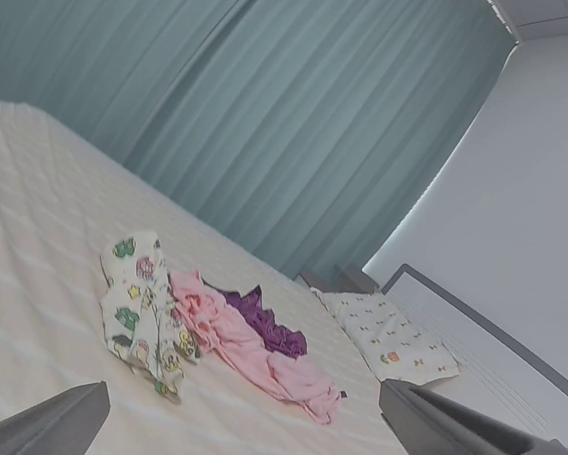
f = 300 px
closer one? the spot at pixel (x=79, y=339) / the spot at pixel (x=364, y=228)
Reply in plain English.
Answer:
Between the spot at pixel (x=79, y=339) and the spot at pixel (x=364, y=228), the one that comes first in depth is the spot at pixel (x=79, y=339).
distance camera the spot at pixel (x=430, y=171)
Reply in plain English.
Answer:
The estimated depth of the spot at pixel (x=430, y=171) from the camera is 1.97 metres.
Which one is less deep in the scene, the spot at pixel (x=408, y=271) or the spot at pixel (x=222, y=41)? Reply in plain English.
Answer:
The spot at pixel (x=408, y=271) and the spot at pixel (x=222, y=41) differ in depth, and the closer of them is the spot at pixel (x=222, y=41).
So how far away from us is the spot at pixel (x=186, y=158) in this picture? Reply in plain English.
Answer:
The distance between the camera and the spot at pixel (x=186, y=158) comes out to 1.53 metres.
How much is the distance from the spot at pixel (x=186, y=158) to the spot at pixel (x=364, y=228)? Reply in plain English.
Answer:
The distance separating the spot at pixel (x=186, y=158) and the spot at pixel (x=364, y=228) is roughly 1.21 metres.
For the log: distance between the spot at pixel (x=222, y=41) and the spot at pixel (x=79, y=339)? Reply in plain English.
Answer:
The spot at pixel (x=79, y=339) lies at a distance from the spot at pixel (x=222, y=41) of about 1.58 metres.
